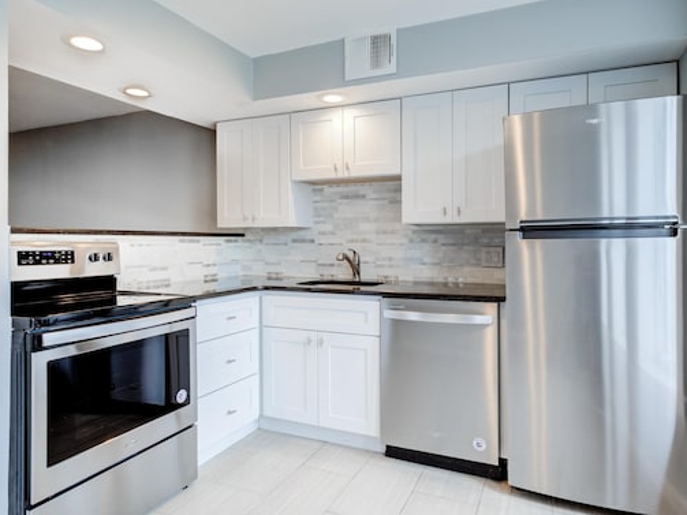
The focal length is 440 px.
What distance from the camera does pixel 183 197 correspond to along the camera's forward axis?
10.7 feet

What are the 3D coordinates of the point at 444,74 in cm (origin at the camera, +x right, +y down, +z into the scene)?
(54, -96, 230)

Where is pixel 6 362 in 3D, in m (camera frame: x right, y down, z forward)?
(-1.16, 0.37, 1.62)

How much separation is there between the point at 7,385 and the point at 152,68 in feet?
5.29

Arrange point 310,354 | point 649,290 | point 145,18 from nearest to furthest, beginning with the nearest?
point 649,290 → point 145,18 → point 310,354

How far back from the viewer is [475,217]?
2.48 meters

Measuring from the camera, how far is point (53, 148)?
7.84 feet

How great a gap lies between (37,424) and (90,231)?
47.5 inches

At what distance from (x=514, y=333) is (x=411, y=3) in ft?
5.49

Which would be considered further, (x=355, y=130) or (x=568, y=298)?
(x=355, y=130)

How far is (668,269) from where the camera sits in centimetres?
170

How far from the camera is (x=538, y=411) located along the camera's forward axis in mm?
1943

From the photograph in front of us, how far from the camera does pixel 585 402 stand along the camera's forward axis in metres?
1.84

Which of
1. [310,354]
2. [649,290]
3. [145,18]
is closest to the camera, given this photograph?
[649,290]

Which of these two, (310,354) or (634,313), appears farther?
(310,354)

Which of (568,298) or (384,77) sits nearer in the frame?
(568,298)

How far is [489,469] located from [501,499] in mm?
182

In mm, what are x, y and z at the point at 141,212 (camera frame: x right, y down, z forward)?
(-1258, -282, 2873)

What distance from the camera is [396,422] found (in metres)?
2.39

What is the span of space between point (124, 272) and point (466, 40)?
2.32m

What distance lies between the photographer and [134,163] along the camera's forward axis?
9.41 feet

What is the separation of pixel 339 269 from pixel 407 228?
616mm

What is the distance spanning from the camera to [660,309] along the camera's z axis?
1.71 metres
